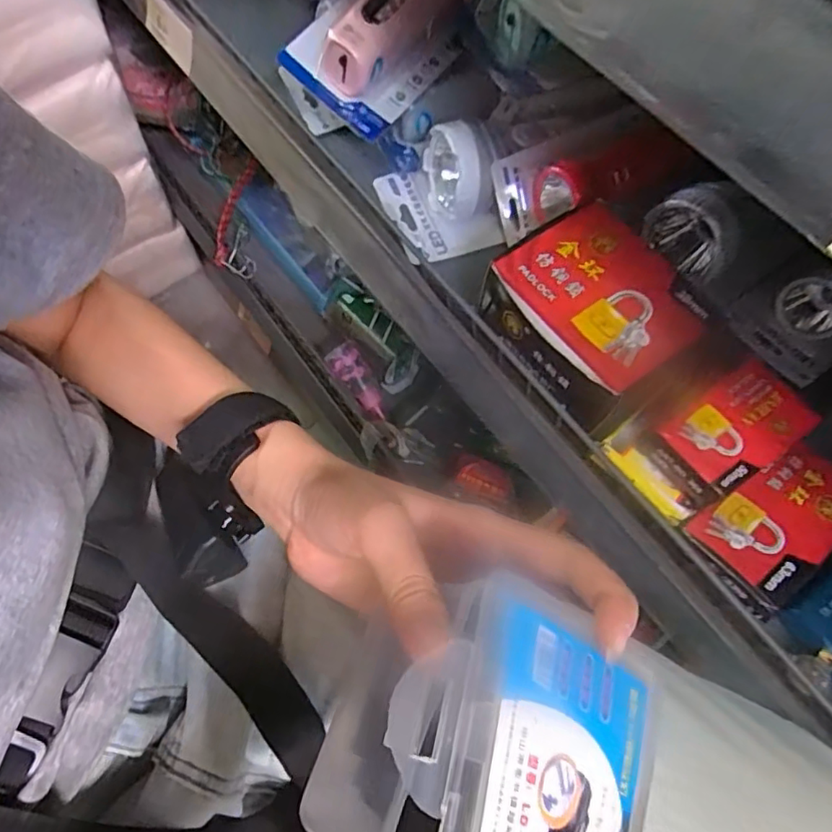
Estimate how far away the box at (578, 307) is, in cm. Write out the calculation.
Endpoints: (514, 247), (648, 400)
Physical size ≈ 12.8 cm
Apparent size = √((648 - 514)² + (400 - 247)²) = 203 px
Focal length ≈ 570 px
Distance = focal length · physical size / apparent size = 570 · 12.8 / 203 = 35.9 cm
